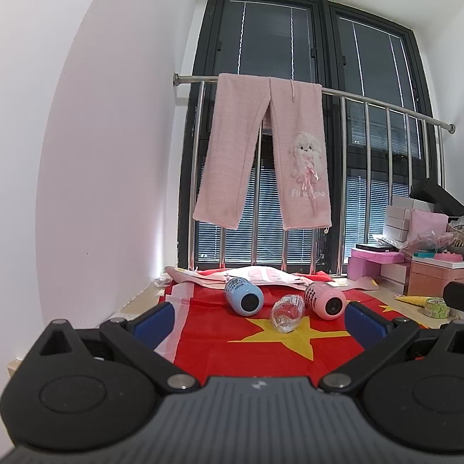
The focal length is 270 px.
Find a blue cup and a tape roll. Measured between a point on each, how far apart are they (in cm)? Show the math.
Blue cup: pixel (243, 296), depth ≈ 61.2 cm
Tape roll: pixel (437, 307), depth ≈ 57.4 cm
Gap in the image plane ≈ 50.4 cm
Depth gap = 61.2 - 57.4 = 3.8 cm
Total distance = sqrt(gap in the image plane^2 + depth gap^2) = sqrt(50.4^2 + 3.8^2) = 50.5 cm
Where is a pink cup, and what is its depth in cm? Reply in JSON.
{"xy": [324, 301], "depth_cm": 59.5}
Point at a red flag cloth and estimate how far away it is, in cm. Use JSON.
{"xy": [227, 332], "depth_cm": 51.5}
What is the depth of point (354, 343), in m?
0.460
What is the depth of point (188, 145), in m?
1.080
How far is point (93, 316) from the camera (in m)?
0.445
